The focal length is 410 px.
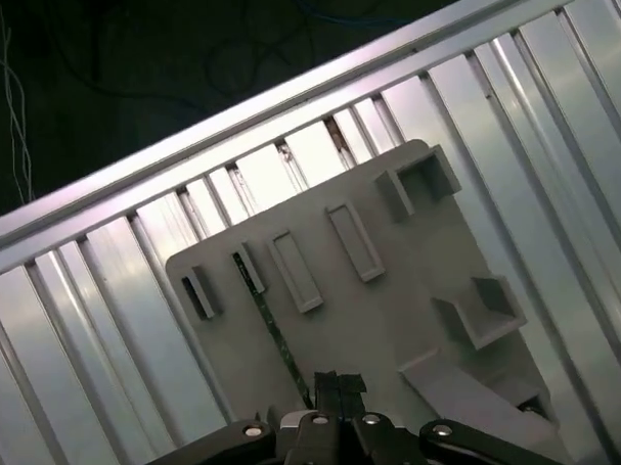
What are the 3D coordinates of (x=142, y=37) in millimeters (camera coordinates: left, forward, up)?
(467, 1124, 545)

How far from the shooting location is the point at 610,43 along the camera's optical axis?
0.309m

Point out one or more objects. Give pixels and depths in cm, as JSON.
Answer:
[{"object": "aluminium table", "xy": [559, 137], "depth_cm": 30.4}, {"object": "grey tray", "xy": [395, 311], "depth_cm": 28.6}]

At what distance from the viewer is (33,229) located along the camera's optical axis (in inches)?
11.54

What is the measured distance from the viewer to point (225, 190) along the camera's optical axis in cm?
29.5

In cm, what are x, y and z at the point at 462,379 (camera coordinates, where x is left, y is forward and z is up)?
(-8.5, 22.4, -8.2)

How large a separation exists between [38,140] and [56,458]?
3.563 ft

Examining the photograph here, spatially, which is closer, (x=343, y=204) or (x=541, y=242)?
(x=343, y=204)

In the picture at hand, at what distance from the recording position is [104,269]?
290 millimetres

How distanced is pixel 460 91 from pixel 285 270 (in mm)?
187

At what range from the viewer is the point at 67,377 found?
28.5 centimetres

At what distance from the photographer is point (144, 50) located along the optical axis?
1123 mm

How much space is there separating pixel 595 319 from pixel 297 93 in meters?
0.279

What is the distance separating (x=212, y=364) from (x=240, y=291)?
54 mm

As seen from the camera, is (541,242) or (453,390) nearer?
(453,390)

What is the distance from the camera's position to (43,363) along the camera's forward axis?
285 millimetres

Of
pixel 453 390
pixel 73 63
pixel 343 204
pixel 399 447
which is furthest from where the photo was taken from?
pixel 73 63

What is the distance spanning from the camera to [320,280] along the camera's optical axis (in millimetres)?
285
